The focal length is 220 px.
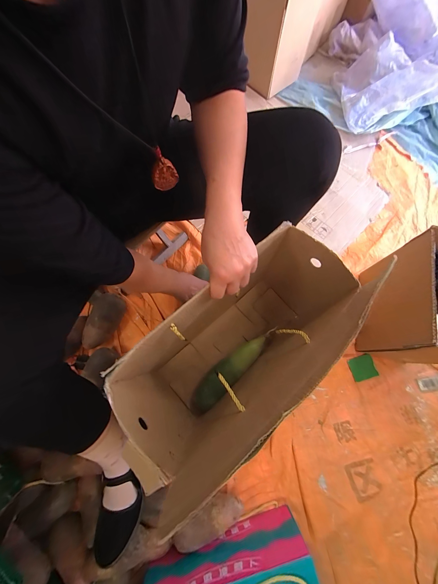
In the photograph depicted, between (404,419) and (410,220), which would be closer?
(404,419)

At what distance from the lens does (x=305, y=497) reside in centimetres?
53.5

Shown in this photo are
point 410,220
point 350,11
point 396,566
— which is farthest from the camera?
point 350,11

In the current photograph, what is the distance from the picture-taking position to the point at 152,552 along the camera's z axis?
18.21 inches

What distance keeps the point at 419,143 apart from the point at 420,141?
0.069ft

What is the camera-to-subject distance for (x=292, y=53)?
0.870 metres

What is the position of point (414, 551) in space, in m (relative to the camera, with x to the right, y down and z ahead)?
(0.468, 0.623, 0.516)

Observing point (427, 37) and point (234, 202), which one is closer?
point (234, 202)

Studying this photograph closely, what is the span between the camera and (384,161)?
2.820 ft

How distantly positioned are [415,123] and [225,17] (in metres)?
1.167

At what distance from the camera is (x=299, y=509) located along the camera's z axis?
532 mm

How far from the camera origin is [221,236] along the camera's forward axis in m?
0.283

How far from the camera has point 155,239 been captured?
720 mm

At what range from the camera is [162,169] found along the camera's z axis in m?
0.274

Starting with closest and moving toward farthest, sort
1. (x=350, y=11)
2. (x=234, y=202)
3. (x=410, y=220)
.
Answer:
1. (x=234, y=202)
2. (x=410, y=220)
3. (x=350, y=11)

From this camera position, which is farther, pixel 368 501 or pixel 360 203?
pixel 360 203

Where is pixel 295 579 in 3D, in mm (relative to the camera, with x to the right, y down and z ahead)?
(139, 521, 390)

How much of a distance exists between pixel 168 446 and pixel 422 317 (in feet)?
1.717

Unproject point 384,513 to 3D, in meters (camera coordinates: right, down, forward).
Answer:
(0.412, 0.553, 0.537)

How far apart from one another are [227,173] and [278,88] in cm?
99.2

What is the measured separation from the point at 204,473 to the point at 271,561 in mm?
410

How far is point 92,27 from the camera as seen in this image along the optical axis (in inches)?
5.85

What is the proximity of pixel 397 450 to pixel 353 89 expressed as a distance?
1323 mm
